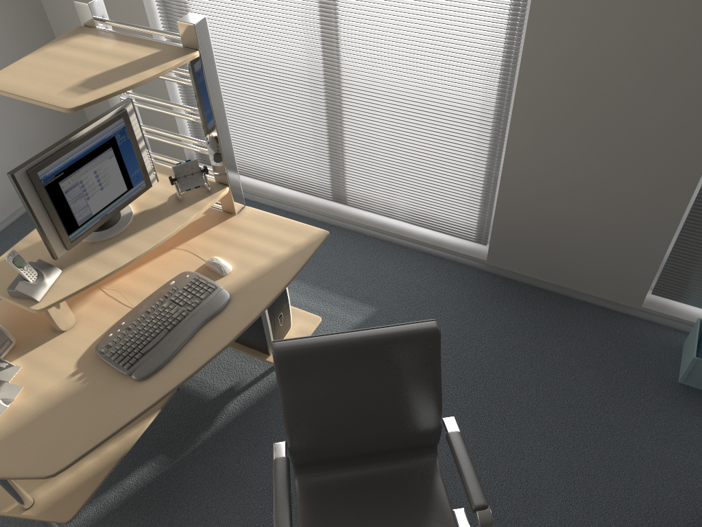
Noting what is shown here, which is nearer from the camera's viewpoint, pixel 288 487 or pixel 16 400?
pixel 288 487

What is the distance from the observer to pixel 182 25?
2.05 m

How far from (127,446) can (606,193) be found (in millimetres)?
2282

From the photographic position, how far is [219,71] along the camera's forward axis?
3.37 meters

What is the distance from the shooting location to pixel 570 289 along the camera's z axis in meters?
3.18

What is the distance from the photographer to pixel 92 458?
2.33 meters

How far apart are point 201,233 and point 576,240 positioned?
5.83 feet

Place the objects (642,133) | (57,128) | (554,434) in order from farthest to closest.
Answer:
(57,128)
(554,434)
(642,133)

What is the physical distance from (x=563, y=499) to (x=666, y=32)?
5.95ft

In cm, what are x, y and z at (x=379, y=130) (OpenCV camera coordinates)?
(15, -69, 315)

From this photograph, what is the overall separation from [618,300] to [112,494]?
2.54m

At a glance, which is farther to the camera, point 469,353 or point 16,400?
point 469,353

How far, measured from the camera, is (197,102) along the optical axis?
2.26 meters

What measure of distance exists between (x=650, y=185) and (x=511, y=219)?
0.67 metres

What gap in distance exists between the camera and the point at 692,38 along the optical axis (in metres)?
2.16

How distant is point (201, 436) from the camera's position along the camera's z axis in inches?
106

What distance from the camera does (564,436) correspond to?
263 cm

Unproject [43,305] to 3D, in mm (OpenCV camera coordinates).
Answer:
(-1047, 141, 2070)

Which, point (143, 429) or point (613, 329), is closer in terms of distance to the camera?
point (143, 429)

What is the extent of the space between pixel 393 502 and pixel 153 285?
46.8 inches

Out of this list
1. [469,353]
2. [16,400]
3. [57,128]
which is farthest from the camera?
[57,128]

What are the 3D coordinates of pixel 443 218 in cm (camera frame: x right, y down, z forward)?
(51, -25, 334)

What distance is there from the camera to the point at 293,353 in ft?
5.61
